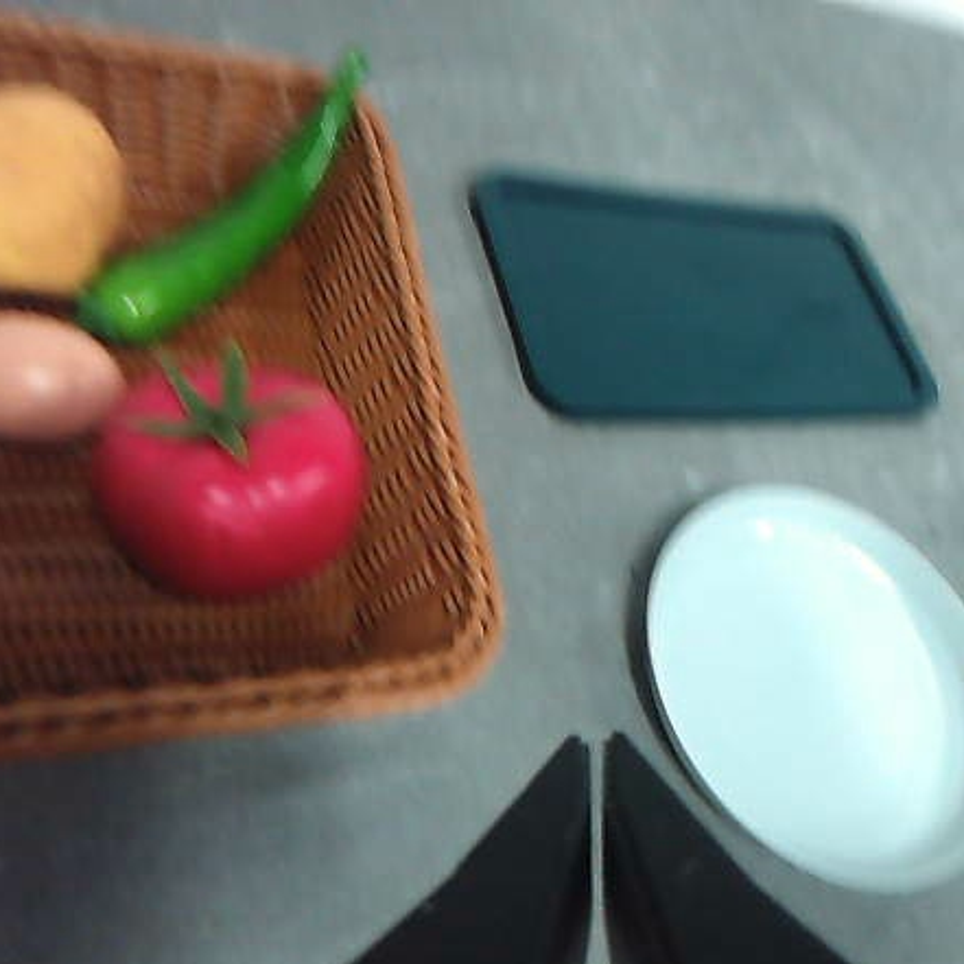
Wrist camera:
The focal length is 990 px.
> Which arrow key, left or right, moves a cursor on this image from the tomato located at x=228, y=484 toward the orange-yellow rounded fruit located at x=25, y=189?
left
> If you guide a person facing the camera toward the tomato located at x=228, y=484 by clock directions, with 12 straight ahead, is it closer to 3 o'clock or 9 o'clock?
3 o'clock
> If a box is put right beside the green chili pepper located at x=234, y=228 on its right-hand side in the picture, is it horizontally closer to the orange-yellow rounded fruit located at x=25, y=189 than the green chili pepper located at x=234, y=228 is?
no
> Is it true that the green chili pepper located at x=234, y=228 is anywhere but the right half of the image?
yes
